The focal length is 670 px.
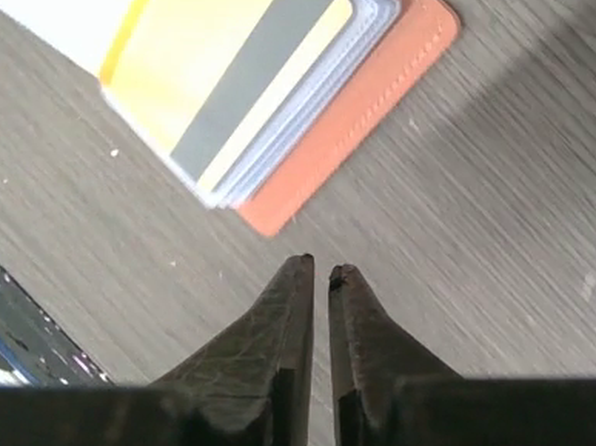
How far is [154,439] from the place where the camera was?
0.040 m

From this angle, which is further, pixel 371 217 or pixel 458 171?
pixel 371 217

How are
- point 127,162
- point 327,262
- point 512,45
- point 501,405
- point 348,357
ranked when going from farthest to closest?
point 127,162 > point 327,262 > point 512,45 > point 348,357 > point 501,405

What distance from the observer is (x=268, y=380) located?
0.271ft

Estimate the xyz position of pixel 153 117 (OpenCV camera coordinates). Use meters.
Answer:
(-0.046, -0.034, 0.213)

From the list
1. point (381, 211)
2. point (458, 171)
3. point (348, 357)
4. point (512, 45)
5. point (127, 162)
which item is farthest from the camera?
point (127, 162)

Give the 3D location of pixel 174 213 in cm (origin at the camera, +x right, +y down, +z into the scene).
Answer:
(-4.6, -0.4, 25.4)

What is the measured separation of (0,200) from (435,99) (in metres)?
0.221

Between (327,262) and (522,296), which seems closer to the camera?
(522,296)

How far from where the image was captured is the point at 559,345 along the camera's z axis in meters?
0.196

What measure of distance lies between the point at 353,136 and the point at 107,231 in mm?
134

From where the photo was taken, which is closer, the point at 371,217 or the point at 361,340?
the point at 361,340

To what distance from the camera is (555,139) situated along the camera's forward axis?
0.164 m

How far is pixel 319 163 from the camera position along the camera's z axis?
20.3 centimetres

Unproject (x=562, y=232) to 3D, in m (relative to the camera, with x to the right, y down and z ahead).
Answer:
(0.072, 0.003, 0.177)

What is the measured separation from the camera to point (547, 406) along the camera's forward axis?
0.033 meters

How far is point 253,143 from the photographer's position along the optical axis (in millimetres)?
198

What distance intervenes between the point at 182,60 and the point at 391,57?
0.063 meters

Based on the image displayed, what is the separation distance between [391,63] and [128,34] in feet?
0.266

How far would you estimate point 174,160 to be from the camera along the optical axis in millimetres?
218

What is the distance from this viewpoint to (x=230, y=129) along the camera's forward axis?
0.653 ft

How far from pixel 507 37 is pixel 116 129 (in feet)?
0.484

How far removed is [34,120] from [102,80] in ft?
0.219
